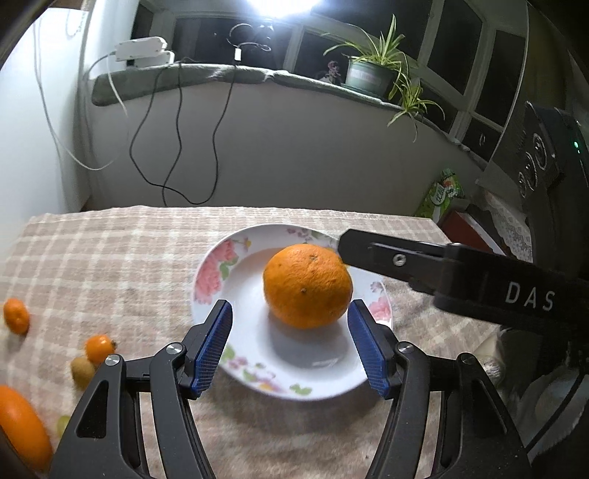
Question: From the camera's point of view, is pixel (141, 234) or pixel (300, 342) farther away?
Answer: pixel (141, 234)

Question: How far away does pixel (433, 91) sit from the point where this was shot, in millimetres?
Answer: roughly 1175 mm

Question: hey which is further back, pixel (277, 376) or pixel (354, 317)
Answer: pixel (277, 376)

Question: How far is pixel (373, 269) from me, looking through this camera, in millimetres?
Answer: roughly 101 mm

